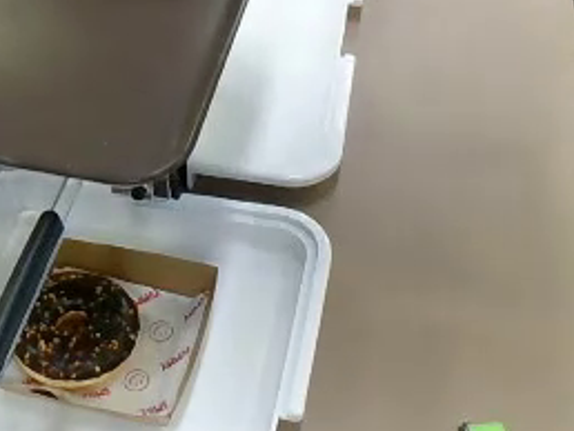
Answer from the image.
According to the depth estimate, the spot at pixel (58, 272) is 58.6 cm from the camera.
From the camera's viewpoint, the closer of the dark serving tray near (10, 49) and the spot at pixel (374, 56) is the dark serving tray near (10, 49).
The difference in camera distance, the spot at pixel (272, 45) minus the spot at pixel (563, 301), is 18.0 cm.
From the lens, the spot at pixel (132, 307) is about 56.5 cm away.
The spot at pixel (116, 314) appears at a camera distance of 56.0 cm.
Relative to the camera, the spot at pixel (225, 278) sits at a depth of 61.4 cm.
